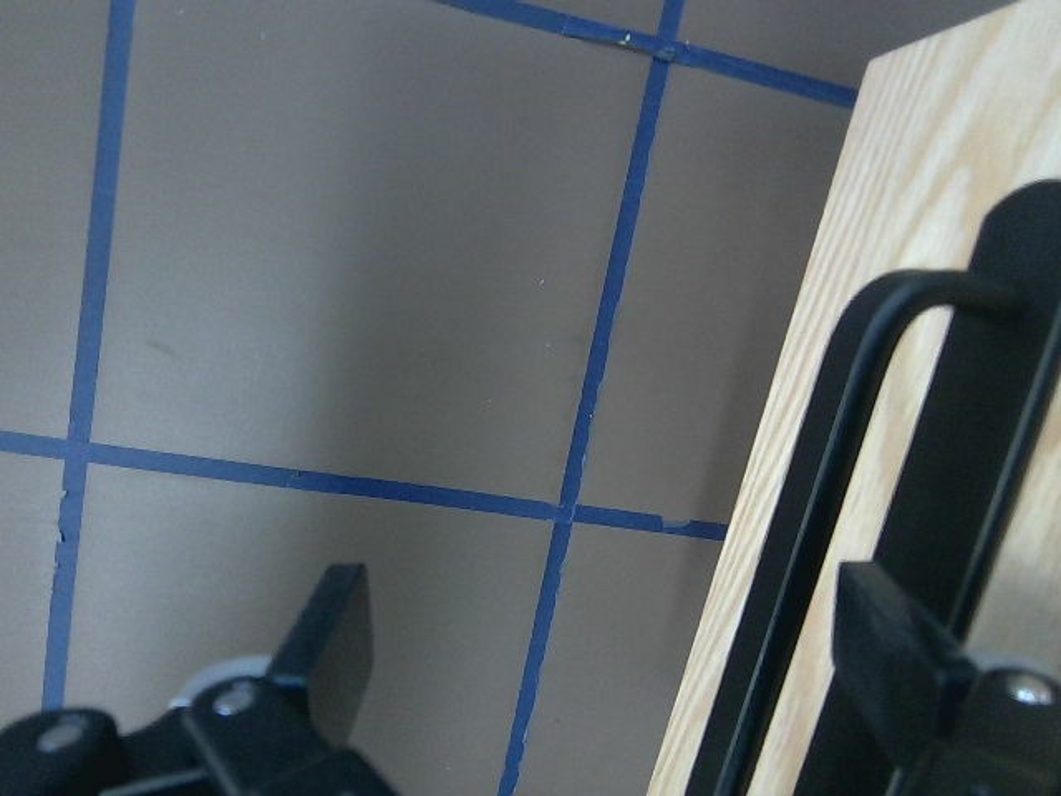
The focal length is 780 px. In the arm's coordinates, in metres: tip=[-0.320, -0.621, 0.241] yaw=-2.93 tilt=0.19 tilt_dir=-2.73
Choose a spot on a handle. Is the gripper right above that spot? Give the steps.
Handle: at (844, 436)
Where the gripper would land: (487, 395)
Offset right in the picture ≈ 0.039 m
Offset up in the picture ≈ 0.035 m, after correcting for the viewing angle (in raw pixels, the point is below the landing spot)
Picture right, in the arm's axes = (cos(yaw), sin(yaw)) = (cos(-2.93), sin(-2.93)) = (-0.978, -0.210)
Picture up, in the arm's axes = (-sin(yaw), cos(yaw)) = (0.210, -0.978)
Move = offset right × picture right + offset up × picture up = 0.039 × (-0.978, -0.210) + 0.035 × (0.210, -0.978) = (-0.031, -0.042) m
New position = tip + move = (-0.320, -0.621) + (-0.031, -0.042) = (-0.351, -0.663) m
Distance to move = √((-0.031)² + (-0.042)²) = 0.052 m
Lined up (within 0.02 m)? 0.052 ≥ 0.02, so no
